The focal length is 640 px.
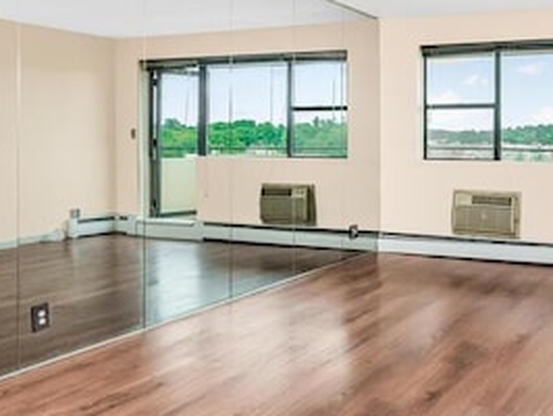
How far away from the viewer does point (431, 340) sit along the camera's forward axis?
4.16 metres

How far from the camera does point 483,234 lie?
21.9 ft

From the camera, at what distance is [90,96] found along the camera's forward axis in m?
4.20

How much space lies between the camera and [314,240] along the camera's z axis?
6361 millimetres

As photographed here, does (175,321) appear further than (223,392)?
Yes

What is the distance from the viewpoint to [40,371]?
3963mm

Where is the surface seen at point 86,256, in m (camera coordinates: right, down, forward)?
(-1.11, 0.28, 4.28)

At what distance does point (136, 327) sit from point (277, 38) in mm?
2655

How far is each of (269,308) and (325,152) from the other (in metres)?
1.74

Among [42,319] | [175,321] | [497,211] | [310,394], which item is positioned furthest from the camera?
[497,211]

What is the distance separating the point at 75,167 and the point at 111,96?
514 millimetres

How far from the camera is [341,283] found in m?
5.90

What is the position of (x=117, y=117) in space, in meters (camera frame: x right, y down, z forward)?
(-0.99, -0.61, 4.40)

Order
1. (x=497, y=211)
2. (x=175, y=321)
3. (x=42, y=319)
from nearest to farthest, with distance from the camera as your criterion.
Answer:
(x=42, y=319), (x=175, y=321), (x=497, y=211)

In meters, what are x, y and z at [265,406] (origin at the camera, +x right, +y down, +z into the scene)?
(-0.02, 0.95, 3.28)

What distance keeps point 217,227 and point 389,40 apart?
343 cm

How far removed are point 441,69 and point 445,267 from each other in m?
2.26

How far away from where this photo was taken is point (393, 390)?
3361 millimetres

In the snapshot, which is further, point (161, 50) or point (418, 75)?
point (418, 75)

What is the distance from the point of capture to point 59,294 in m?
4.15

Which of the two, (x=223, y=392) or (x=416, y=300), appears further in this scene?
(x=416, y=300)

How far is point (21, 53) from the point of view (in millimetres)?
3814

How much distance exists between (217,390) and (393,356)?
1.06 m
